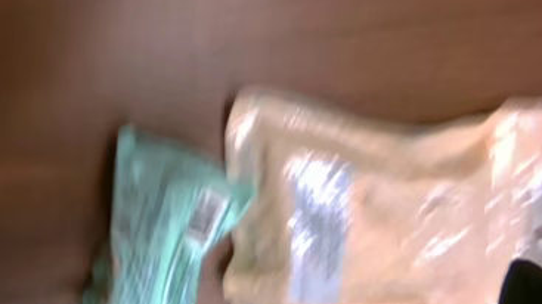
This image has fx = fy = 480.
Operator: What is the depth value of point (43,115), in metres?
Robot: 0.234 metres
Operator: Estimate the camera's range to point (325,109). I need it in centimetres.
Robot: 28.2 centimetres
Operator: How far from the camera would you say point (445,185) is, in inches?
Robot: 11.6 inches
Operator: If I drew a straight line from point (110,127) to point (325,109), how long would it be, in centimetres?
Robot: 12.2 centimetres
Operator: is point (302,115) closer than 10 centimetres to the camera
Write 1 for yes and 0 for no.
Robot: 0
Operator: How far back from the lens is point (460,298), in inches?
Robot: 12.2 inches
